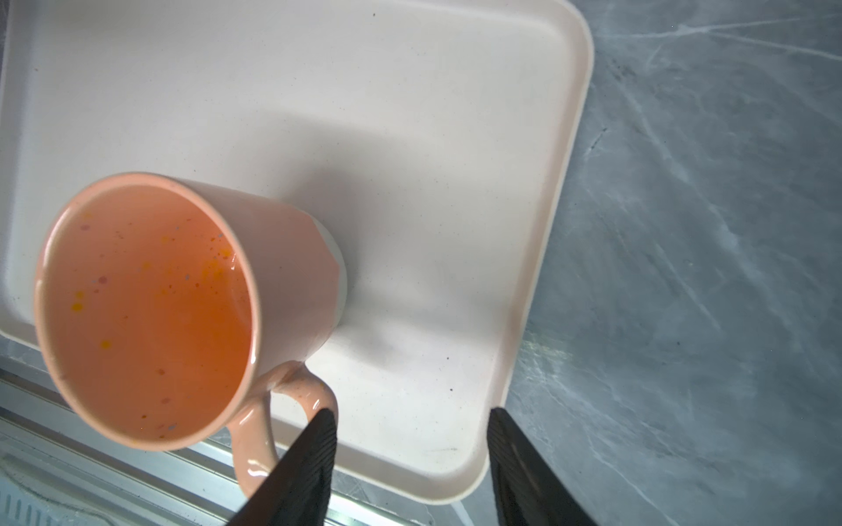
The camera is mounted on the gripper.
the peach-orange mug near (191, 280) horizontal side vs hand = left
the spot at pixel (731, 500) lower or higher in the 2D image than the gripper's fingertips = lower
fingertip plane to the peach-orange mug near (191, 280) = 0.08 meters
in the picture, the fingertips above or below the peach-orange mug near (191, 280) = below
